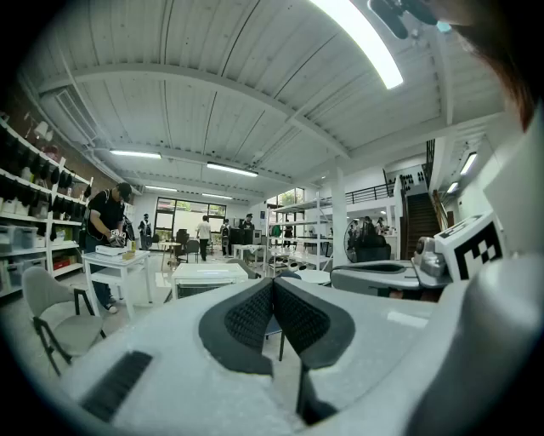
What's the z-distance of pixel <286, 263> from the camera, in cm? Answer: about 314.8 cm
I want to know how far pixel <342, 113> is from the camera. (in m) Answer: about 1.533 m
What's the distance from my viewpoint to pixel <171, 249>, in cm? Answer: about 332.4 cm
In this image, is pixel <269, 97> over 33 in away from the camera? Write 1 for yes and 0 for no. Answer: 1
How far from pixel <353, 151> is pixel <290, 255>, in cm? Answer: about 277.3 cm
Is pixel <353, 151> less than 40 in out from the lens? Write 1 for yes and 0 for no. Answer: 0
